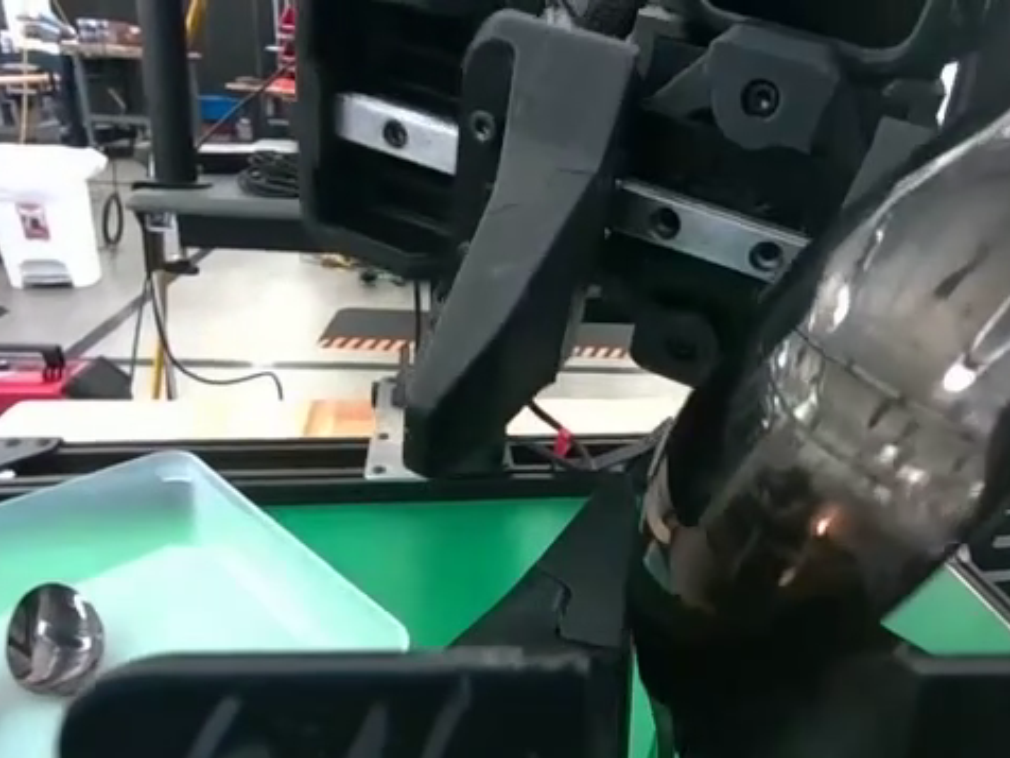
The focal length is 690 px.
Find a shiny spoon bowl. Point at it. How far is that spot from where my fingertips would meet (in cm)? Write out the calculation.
Where the fingertips would meet: at (640, 508), depth ≈ 11.0 cm
Shiny spoon bowl: at (54, 640), depth ≈ 35.8 cm
Ahead = object depth - fingertip depth = 35.8 - 11.0 = 24.8 cm
Right of the fingertips ≈ -28.6 cm
Down from the fingertips ≈ 11.3 cm
Distance = √(ahead² + right² + down²) = √(24.8² + (-28.6)² + 11.3²) = 39.5 cm
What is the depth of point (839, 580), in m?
0.061
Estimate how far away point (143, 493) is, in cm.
45.0
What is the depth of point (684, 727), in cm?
7.5
